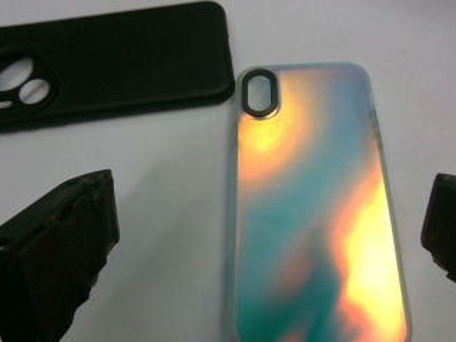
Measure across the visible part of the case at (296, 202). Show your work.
Physical size ≈ 8.0 cm
Endpoints: (227, 202), (391, 202)
Size in the image = 391 - 227 = 164 px
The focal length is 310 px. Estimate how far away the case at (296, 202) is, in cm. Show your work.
Depth = focal length · physical size / size in the image = 310 · 8.0 / 164 = 15.1 cm
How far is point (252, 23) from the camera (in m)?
0.203
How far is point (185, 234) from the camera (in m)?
0.153
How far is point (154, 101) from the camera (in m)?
0.173
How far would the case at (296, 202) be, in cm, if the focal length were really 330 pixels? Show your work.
Depth = focal length · physical size / size in the image = 330 · 8.0 / 164 = 16.1 cm
